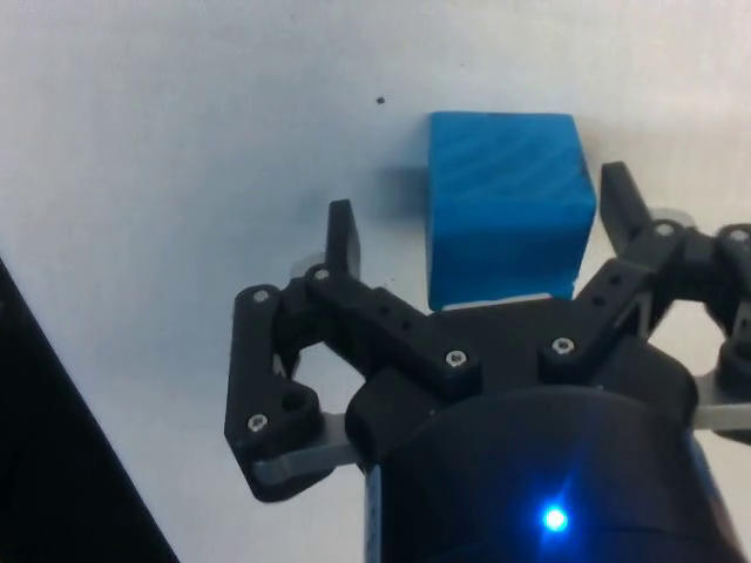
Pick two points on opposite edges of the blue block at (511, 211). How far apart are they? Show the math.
Physical size ≈ 5.1 cm
Edge pixels: (427, 211), (594, 211)
Size in the image = 594 − 427 = 167 px
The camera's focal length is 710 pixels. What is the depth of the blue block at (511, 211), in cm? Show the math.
Distance from the camera = focal length × physical size / size in the image = 710 × 5.1 / 167 = 21.7 cm
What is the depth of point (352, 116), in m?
0.251
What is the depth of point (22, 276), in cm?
31.6
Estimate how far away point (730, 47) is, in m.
0.227
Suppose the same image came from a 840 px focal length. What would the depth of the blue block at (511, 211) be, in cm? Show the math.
Distance from the camera = focal length × physical size / size in the image = 840 × 5.1 / 167 = 25.7 cm
